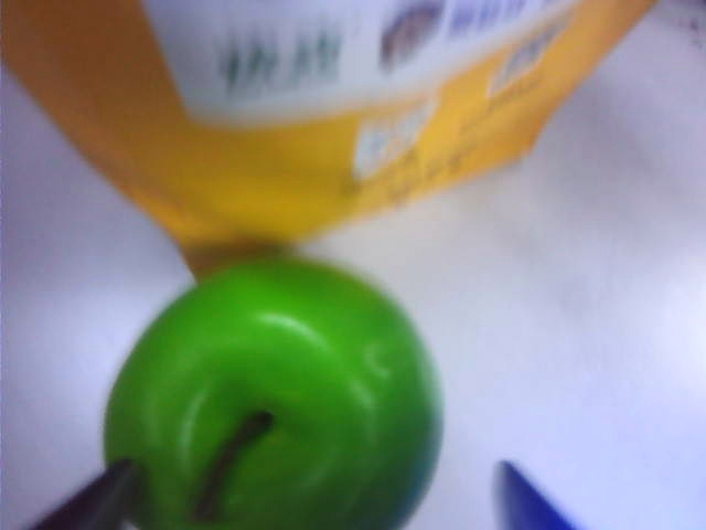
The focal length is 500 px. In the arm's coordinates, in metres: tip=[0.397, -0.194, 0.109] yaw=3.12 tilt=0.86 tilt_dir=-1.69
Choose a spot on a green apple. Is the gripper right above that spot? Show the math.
Green apple: pixel (276, 393)
Where the gripper would land: (313, 467)
Error right in the picture ≈ -0.007 m
Error up in the picture ≈ 0.013 m
Picture right, in the arm's axes = (cos(yaw), sin(yaw)) = (cos(3.12), sin(3.12)) = (-1.000, 0.022)
Picture up, in the arm's axes = (-sin(yaw), cos(yaw)) = (-0.022, -1.000)
Move = error right × picture right + error up × picture up = -0.007 × (-1.000, 0.022) + 0.013 × (-0.022, -1.000) = (0.007, -0.013) m
New position = tip + move = (0.397, -0.194) + (0.007, -0.013) = (0.404, -0.207) m
Length of the move = √(0.007² + (-0.013)²) = 0.015 m
Lined up (within 0.02 m)? 0.015 < 0.02, so yes
